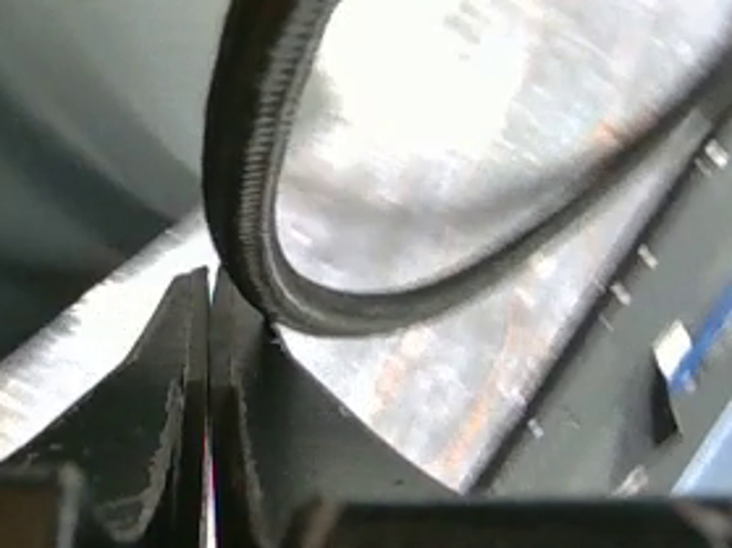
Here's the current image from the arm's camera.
(1) Could you check which is nearer to the camera, pixel 620,14 or pixel 184,360?
Solution: That would be pixel 184,360.
(2) Depth reading at pixel 654,447 in centimetres?
Solution: 33.8 centimetres, roughly.
(3) From where this photo was taken, how far away is pixel 384,161 in centimetres?
Solution: Roughly 18.8 centimetres from the viewpoint.
(4) what is distance of pixel 232,355 to the camera
In centimetres, please.
Solution: Depth: 11.1 centimetres.
(5) Depth to pixel 166,355, please. In centimetres, please.
Solution: About 10.9 centimetres from the camera.
(6) Estimate depth: pixel 452,368. In centimetres, please.
Solution: It's about 24.1 centimetres away.
